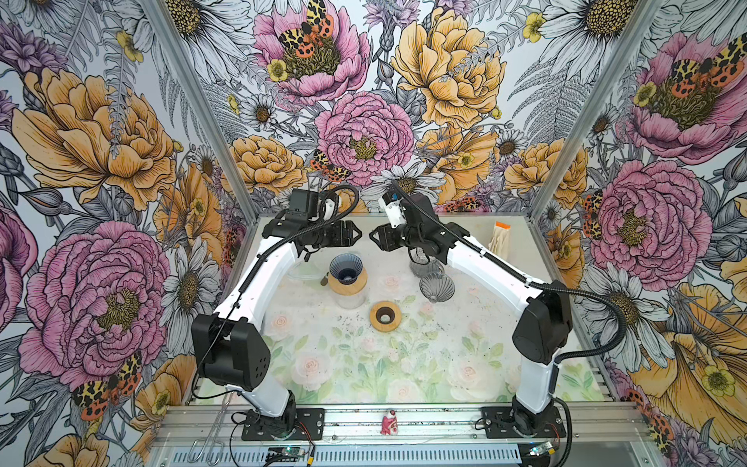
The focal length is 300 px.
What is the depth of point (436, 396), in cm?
80.2
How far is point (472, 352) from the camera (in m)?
0.877
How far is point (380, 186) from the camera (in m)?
1.174
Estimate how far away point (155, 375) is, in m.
0.735
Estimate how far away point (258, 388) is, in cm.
52.6
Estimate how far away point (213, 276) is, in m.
0.995
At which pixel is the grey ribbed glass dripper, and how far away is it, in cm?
(437, 287), 97.6 cm
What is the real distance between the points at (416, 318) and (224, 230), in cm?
74.5
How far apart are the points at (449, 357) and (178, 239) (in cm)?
84.1
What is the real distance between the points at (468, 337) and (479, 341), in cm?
3.2
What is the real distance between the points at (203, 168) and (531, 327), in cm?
100.7
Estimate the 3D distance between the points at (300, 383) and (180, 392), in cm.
34.1
